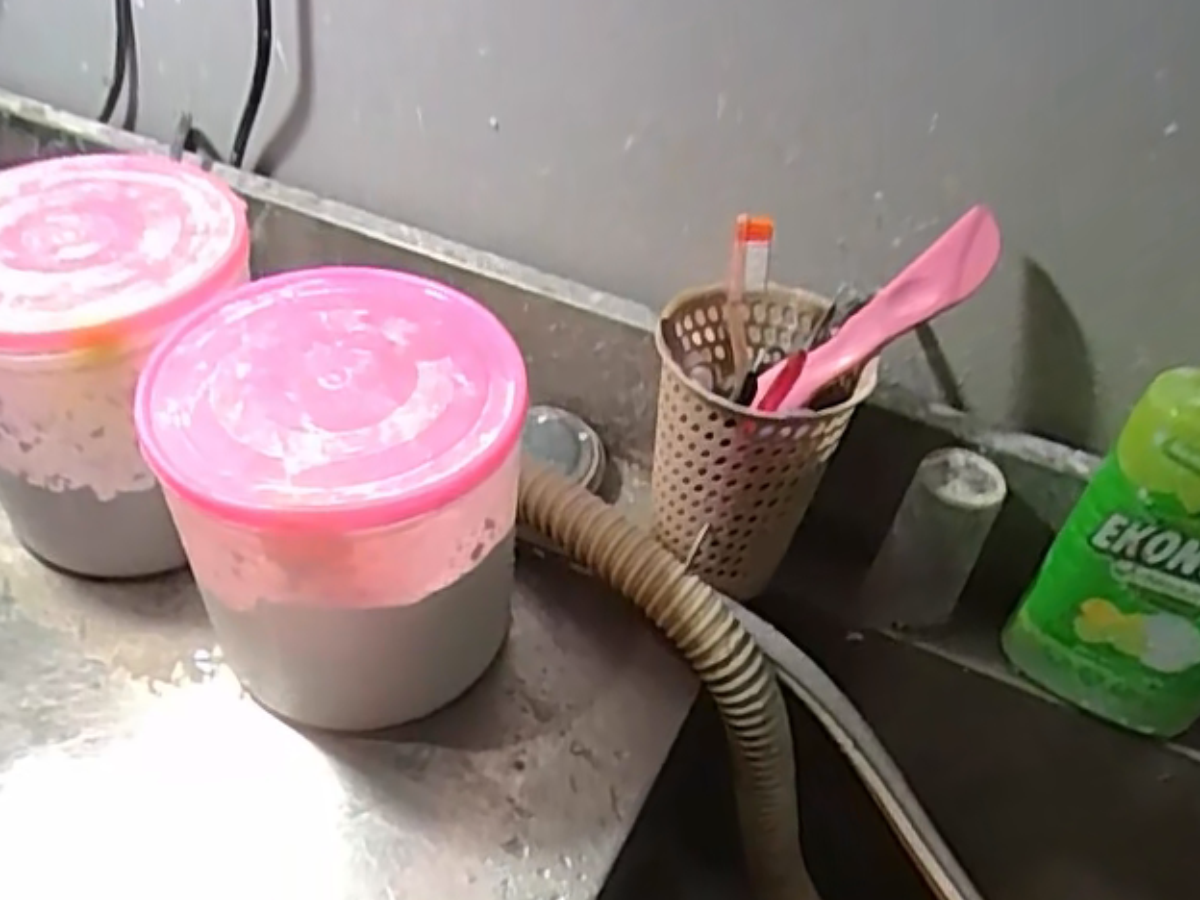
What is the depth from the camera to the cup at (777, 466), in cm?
55.0
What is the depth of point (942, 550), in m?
0.538
